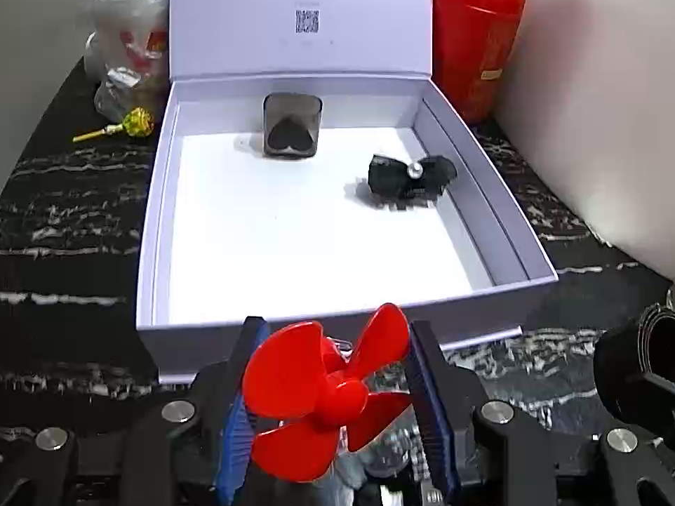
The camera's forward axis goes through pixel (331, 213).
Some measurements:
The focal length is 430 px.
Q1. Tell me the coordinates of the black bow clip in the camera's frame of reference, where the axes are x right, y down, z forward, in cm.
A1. [5.6, -2.8, 30.7]

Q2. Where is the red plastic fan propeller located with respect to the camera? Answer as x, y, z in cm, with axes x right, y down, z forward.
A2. [-0.1, 4.1, 9.4]

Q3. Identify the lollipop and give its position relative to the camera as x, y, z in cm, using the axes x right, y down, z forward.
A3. [-18.4, -8.1, 34.4]

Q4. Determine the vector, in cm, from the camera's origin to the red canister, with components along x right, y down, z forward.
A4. [12.9, -15.5, 35.2]

